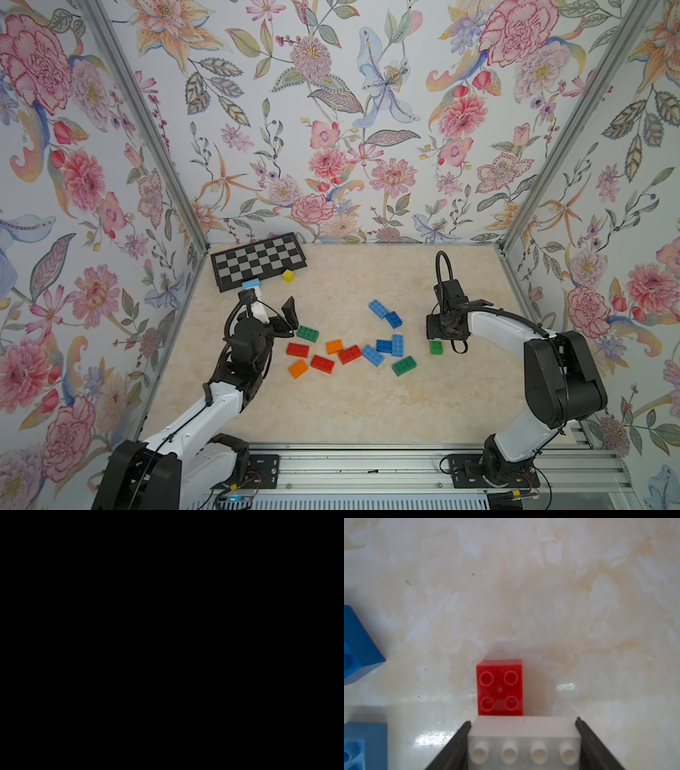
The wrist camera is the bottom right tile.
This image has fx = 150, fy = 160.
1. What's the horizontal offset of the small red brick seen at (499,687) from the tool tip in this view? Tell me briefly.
Looks like 1.7 cm to the left.
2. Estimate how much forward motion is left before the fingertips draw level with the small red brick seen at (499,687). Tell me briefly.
Close to 1.8 cm.
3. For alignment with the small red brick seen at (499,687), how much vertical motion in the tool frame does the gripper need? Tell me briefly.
Move 1.8 cm up.
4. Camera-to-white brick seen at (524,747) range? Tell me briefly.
7.5 cm, roughly.
